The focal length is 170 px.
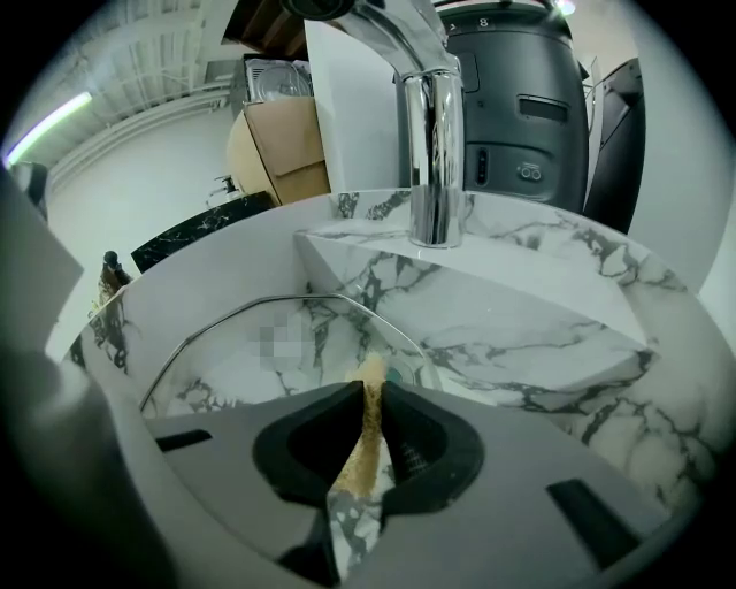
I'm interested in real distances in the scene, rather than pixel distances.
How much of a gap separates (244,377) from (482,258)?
294mm

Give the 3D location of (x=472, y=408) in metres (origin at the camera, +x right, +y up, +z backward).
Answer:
(0.047, -0.052, -0.065)

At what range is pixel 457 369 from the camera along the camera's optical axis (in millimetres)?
155

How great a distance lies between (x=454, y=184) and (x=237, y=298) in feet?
0.92

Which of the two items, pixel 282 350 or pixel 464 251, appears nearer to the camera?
pixel 464 251

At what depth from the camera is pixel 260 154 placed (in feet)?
1.34

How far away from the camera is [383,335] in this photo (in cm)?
21.5

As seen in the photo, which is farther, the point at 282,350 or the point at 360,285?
the point at 282,350

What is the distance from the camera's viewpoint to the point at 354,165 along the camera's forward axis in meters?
0.53

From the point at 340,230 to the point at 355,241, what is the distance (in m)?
0.05

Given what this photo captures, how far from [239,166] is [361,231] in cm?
82.1

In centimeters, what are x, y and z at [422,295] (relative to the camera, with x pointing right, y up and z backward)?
(4.3, 0.1, -13.8)

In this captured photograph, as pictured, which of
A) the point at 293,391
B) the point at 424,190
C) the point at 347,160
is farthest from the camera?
the point at 347,160

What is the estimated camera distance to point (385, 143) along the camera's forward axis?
0.58 m

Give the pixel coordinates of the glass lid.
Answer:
[220, 358]

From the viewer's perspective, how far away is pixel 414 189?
0.414 ft

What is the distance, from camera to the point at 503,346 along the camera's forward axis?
10.7 cm

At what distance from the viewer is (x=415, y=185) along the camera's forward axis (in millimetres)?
124
